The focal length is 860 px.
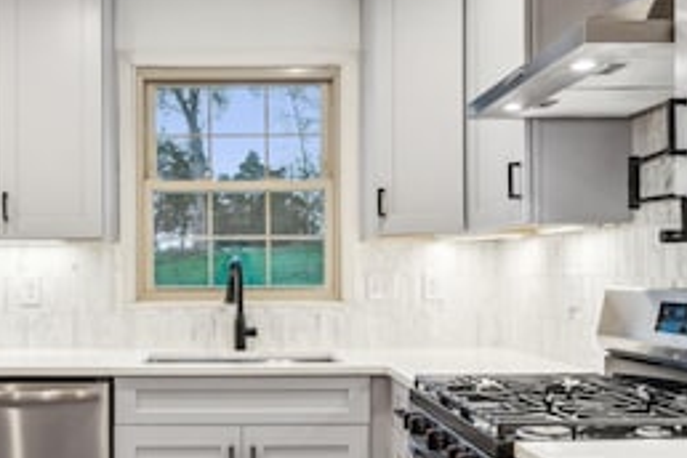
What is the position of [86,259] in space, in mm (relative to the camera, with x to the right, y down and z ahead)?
(-1111, 133, 3604)

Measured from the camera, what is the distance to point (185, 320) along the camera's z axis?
366 centimetres

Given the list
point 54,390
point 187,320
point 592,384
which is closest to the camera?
point 592,384

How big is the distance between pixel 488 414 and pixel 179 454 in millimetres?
1502

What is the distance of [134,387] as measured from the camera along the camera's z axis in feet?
9.99

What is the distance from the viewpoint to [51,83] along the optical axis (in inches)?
129

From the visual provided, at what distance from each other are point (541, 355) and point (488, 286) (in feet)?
1.64

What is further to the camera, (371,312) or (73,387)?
(371,312)

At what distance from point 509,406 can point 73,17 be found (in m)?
2.27

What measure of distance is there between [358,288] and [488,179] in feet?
3.33

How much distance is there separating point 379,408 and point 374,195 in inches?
32.9

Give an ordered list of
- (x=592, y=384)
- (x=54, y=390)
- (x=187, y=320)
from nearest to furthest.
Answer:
(x=592, y=384) → (x=54, y=390) → (x=187, y=320)

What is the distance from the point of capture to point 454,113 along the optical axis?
10.4 ft

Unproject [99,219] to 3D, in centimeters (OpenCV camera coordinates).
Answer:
(-96, -4, 328)

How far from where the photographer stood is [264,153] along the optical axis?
3890 mm

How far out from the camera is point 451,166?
10.4 feet

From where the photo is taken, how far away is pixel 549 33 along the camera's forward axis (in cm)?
261

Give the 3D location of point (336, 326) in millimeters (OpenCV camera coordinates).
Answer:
(-42, 423, 3742)

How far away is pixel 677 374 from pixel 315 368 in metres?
1.27

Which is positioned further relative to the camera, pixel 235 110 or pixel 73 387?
pixel 235 110

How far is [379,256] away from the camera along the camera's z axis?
379 centimetres

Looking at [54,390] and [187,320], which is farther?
[187,320]

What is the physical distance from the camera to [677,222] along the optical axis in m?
2.45
